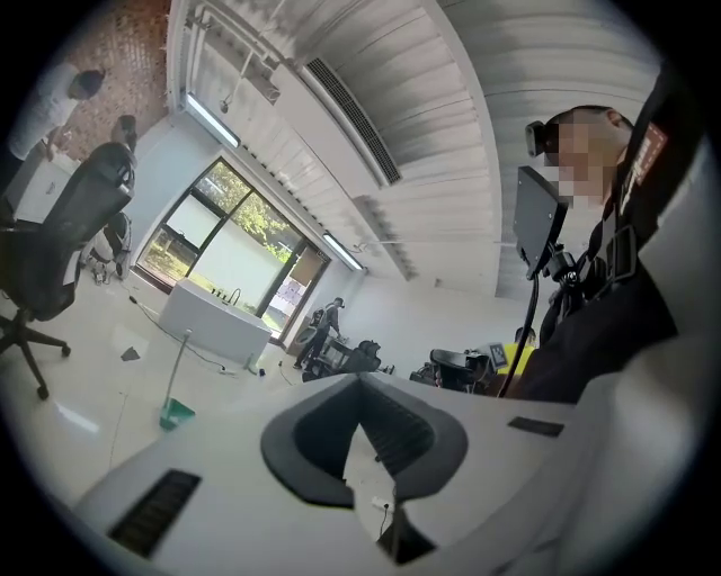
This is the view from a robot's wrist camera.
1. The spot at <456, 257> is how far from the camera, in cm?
415.5
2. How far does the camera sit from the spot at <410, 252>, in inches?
197.9
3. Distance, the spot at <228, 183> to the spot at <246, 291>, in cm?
359.3
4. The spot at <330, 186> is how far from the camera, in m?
3.981
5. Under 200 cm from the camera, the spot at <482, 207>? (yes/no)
No.
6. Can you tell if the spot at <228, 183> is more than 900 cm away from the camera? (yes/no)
No.
